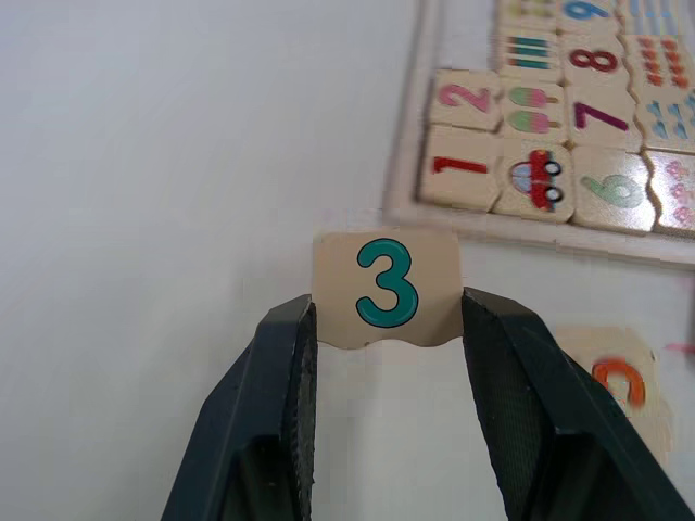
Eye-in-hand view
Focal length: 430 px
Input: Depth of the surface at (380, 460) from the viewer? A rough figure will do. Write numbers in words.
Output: Twelve centimetres.
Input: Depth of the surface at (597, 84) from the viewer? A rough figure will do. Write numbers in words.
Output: Eighteen centimetres.
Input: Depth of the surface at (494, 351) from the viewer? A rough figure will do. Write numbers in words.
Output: Eight centimetres.
